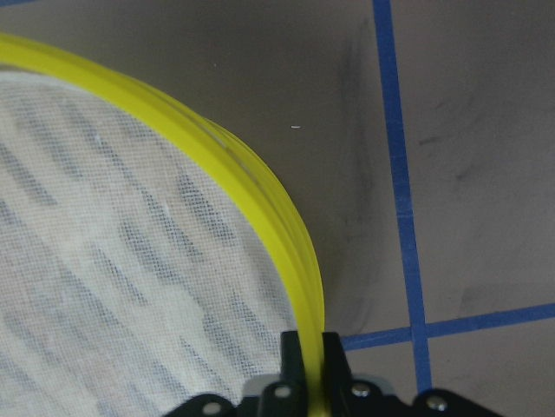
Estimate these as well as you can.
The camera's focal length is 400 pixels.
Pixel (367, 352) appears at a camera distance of 10.2 inches.
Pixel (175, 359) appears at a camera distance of 5.9 inches.
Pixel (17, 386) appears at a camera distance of 5.8 inches.
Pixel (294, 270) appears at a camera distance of 3.7 inches.
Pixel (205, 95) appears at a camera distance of 9.1 inches.
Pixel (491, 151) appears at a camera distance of 9.4 inches.
